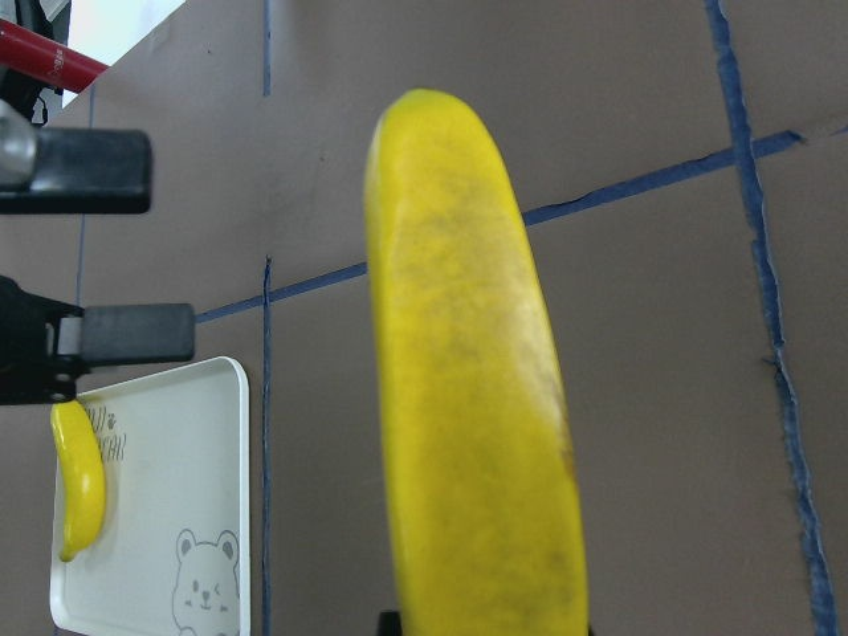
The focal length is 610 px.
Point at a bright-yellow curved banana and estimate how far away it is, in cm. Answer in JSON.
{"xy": [484, 502], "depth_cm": 10.9}
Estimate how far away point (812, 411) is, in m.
0.29
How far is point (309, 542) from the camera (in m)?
0.48
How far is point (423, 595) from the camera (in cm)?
10.8
